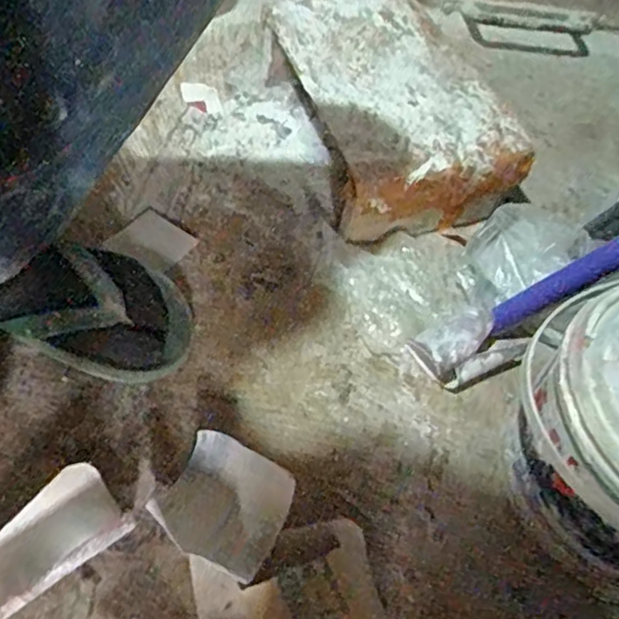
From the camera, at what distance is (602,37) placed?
2.916 feet

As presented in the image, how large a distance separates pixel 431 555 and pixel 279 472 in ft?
0.396

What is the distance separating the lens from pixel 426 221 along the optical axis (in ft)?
1.948

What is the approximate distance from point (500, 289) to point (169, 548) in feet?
1.144

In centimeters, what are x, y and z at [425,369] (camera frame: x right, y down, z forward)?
(9.5, 4.9, 52.1)

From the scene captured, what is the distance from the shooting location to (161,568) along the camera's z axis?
404 millimetres

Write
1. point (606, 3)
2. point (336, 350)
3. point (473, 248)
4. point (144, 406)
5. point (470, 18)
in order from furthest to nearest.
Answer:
point (606, 3) → point (470, 18) → point (473, 248) → point (336, 350) → point (144, 406)

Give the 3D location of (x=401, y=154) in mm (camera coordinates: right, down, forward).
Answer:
(78, -132, 538)

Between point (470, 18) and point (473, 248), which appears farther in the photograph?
point (470, 18)

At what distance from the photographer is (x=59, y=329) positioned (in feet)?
1.470

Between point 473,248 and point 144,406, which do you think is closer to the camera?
point 144,406

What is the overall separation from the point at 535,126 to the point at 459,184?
0.236 metres

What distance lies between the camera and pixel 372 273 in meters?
0.552

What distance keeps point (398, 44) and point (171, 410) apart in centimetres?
42.4

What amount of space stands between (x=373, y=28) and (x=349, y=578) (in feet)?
1.673

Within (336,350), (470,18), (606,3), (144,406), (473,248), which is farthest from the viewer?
(606,3)

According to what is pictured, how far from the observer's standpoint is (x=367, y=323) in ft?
1.748

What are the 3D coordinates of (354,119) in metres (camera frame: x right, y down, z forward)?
(0.039, -0.167, 0.553)

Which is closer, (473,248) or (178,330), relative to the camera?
(178,330)

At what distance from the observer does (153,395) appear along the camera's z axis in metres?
0.475

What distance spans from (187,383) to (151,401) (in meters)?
0.031

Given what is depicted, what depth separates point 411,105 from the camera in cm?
57.7

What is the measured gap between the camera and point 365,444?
47.5cm
